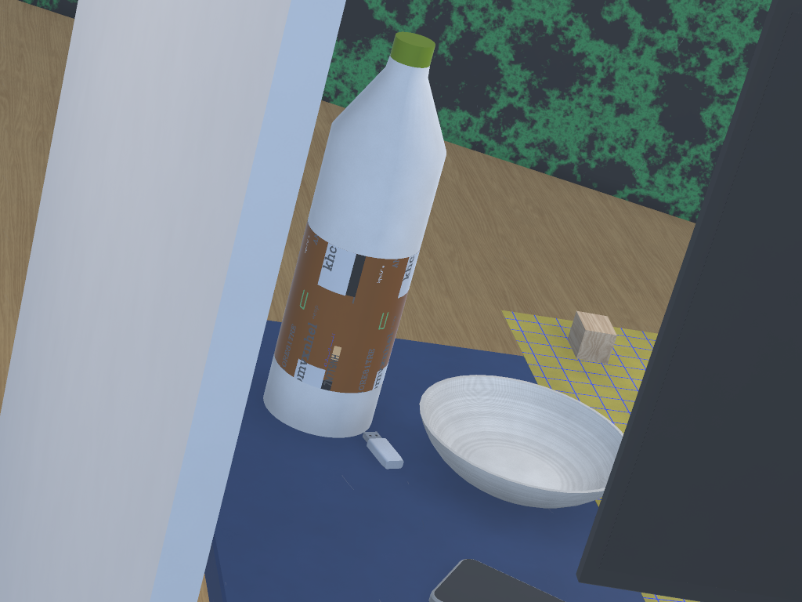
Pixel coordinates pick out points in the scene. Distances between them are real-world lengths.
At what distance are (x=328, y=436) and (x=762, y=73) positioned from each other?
605 mm

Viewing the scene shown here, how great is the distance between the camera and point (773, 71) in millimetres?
969

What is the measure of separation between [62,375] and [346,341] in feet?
0.89

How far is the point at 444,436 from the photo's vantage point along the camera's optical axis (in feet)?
4.92

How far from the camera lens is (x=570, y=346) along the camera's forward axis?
174.7 cm

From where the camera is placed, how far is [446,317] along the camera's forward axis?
11.844ft

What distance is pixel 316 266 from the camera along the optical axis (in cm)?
143.4

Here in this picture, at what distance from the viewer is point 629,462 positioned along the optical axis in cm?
106.3

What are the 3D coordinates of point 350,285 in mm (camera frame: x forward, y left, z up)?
(1427, 37, 11)

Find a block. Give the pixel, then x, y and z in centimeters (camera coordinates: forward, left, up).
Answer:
(592,337), at (171.9, -17.1, -3.3)

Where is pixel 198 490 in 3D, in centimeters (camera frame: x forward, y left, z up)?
(79.2, 8.3, -7.8)

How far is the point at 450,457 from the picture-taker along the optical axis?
1.43 metres

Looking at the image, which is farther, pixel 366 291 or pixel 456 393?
pixel 456 393

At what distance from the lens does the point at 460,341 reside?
3.53 metres

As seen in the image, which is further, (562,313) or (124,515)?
(562,313)

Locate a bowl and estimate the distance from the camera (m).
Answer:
(521, 440), 1.542 m

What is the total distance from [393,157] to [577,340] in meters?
0.41

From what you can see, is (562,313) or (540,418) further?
(562,313)

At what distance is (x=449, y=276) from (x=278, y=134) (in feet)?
10.05
